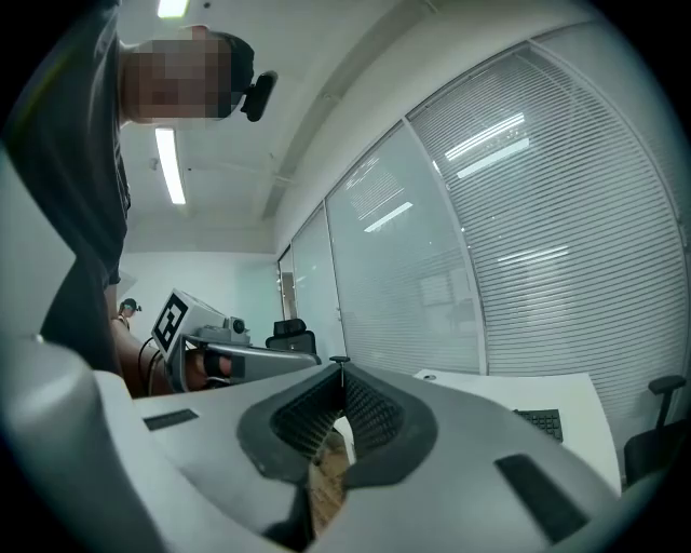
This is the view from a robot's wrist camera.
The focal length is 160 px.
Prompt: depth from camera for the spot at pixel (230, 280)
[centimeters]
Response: 253.1 cm.

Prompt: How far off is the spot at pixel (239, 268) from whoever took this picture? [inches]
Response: 103.9 in.

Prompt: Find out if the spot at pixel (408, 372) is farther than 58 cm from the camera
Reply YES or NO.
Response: YES.

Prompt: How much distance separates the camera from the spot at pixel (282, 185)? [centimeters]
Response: 235.3 cm.

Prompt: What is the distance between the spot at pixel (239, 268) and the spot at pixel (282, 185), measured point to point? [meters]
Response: 1.643 m.

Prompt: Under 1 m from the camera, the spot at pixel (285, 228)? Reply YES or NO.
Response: NO.

